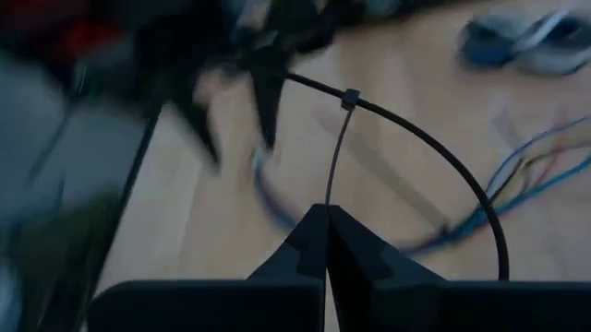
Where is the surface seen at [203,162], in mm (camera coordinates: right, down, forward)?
(-141, -6, 442)

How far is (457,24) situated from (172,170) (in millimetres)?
483

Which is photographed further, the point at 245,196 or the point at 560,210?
the point at 245,196

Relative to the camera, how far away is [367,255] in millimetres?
67

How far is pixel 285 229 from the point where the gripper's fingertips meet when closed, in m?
0.241

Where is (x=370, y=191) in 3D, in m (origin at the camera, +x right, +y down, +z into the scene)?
(0.081, 0.028, 0.336)

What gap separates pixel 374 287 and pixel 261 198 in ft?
1.067

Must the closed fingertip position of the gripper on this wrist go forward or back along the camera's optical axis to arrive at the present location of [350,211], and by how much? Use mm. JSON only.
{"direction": "forward", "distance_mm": 221}

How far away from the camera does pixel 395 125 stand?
374mm

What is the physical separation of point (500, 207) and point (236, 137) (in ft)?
1.124

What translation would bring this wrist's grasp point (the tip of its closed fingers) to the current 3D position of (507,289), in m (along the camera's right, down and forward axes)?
(0.014, -0.004, -0.075)

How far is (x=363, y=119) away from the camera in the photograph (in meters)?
0.395

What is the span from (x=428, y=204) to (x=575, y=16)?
0.281 metres

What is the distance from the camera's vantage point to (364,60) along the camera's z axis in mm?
456

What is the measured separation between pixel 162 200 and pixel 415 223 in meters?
0.337

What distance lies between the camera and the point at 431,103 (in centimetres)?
37.6

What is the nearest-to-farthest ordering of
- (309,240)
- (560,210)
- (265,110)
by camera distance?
(309,240), (265,110), (560,210)

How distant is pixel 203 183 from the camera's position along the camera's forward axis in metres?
0.420

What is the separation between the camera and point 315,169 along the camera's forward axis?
375 mm

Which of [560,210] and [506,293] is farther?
[560,210]

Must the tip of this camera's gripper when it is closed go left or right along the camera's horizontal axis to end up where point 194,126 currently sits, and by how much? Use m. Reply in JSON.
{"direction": "left", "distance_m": 0.093}

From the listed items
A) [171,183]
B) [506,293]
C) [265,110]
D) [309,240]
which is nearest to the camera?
[506,293]

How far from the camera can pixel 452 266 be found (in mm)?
271

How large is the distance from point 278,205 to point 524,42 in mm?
350

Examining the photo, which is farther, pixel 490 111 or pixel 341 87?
pixel 341 87

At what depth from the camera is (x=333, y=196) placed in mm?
346

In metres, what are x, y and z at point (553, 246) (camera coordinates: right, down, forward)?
(0.222, 0.070, 0.255)
